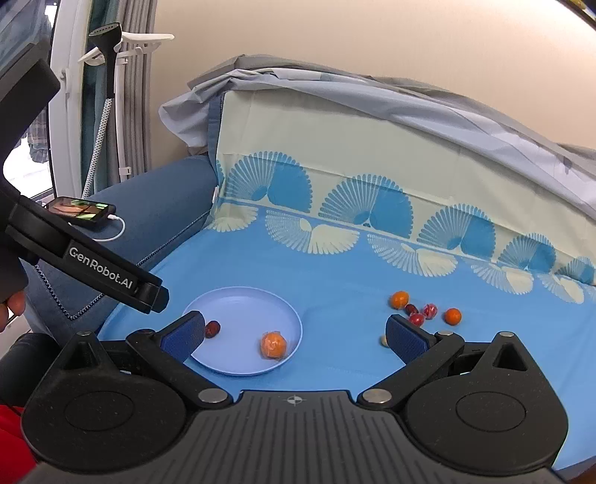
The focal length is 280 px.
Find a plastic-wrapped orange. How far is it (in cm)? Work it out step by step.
Pixel: (274, 345)
Edges: (273, 331), (273, 358)
Apparent size = 358 − 331 = 27 px
Physical size ≈ 4.1 cm
Distance = focal length × physical size / apparent size = 280 × 4.1 / 27 = 42.5 cm
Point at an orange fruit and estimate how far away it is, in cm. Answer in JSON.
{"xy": [398, 301], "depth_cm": 53.6}
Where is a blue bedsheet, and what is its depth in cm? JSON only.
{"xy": [338, 295], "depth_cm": 57.5}
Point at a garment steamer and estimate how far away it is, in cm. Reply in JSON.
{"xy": [108, 46], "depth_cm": 54.4}
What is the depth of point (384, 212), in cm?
77.8
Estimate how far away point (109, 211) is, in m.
0.424
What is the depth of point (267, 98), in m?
0.745
